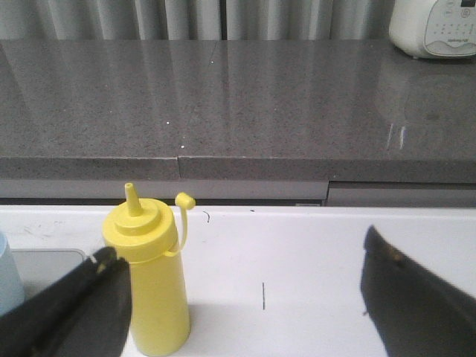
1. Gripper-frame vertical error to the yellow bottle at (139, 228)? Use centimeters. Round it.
8 centimeters down
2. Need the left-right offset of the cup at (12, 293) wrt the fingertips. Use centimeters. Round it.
22 centimeters to the left
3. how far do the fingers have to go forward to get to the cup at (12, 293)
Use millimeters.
193 millimeters
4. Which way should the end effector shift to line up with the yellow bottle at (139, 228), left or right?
Left
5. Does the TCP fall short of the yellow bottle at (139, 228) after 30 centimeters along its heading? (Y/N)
N
